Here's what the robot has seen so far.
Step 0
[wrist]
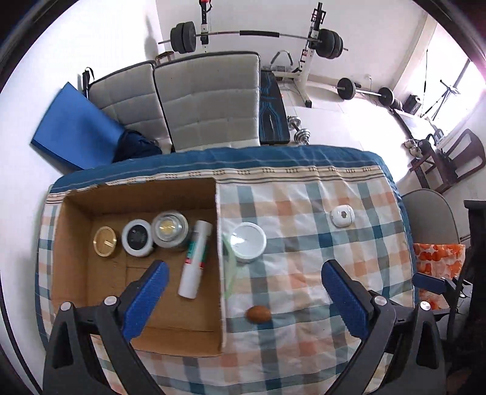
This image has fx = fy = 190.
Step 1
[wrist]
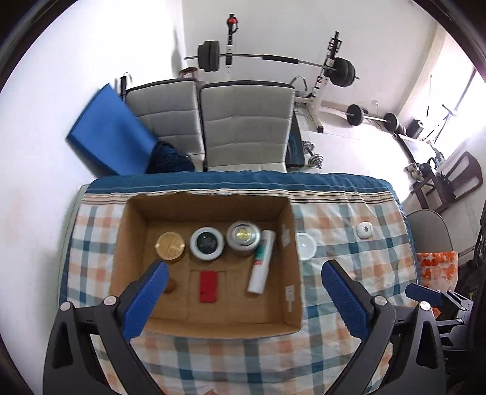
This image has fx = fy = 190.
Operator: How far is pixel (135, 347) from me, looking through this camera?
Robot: That's 0.271m.
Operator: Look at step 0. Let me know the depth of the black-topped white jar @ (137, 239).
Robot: The depth is 0.305m.
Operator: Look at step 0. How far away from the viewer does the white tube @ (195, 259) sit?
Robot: Close to 0.291m.
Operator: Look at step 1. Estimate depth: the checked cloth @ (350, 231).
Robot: Depth: 0.435m.
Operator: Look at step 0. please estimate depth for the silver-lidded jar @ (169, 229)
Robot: Its depth is about 0.283m.
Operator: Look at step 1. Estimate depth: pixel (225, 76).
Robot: 1.549m or so.
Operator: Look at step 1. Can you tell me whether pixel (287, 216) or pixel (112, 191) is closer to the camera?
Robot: Pixel (287, 216) is nearer the lens.
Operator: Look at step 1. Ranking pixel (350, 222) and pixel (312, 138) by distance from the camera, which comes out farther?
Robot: I'd go with pixel (312, 138).
